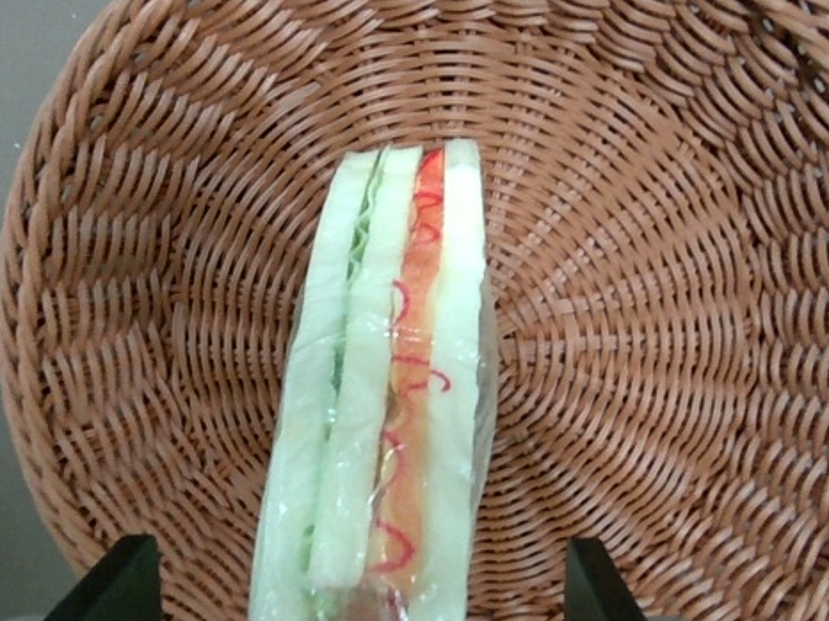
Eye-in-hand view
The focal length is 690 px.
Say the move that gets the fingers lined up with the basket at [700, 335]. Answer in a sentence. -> Slide 11.2 cm to the right and 3.5 cm up.
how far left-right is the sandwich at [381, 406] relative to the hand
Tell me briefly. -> Probably 0.3 cm to the right.
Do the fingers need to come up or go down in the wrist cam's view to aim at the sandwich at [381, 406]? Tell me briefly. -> Up, as the camera sees it.
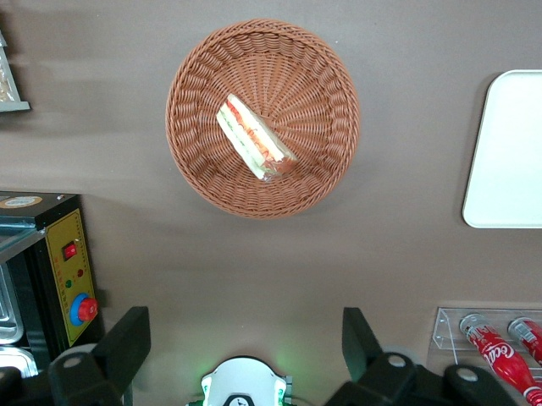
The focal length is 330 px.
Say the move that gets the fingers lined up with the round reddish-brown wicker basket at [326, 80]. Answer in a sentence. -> Slide 9.5 cm to the right and 18.6 cm up.
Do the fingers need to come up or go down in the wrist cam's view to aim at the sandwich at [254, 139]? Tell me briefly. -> Up, as the camera sees it.
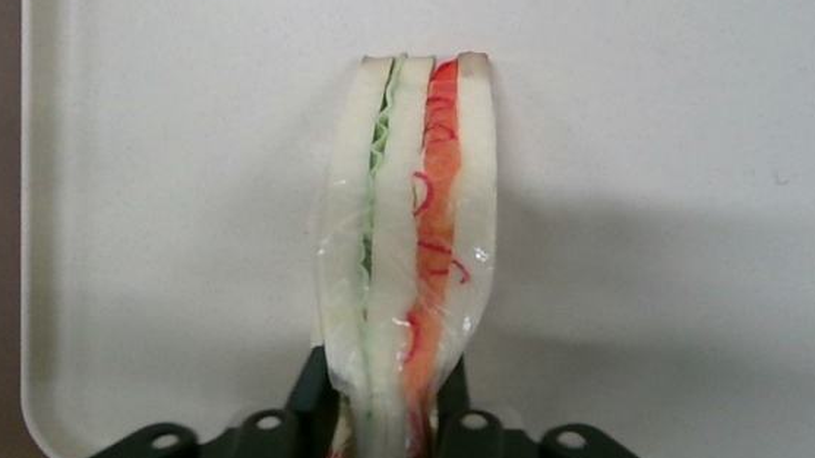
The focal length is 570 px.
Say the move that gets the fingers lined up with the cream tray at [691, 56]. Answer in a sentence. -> Slide 10.6 cm to the right and 9.4 cm up.
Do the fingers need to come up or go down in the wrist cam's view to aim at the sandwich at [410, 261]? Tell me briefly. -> Up, as the camera sees it.
